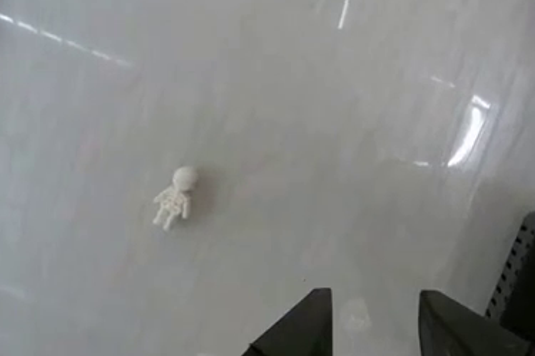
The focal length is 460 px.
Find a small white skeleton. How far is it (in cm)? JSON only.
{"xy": [174, 201], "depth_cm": 24.7}
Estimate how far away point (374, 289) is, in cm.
25.9
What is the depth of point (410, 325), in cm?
26.2
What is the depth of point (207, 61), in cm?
24.2
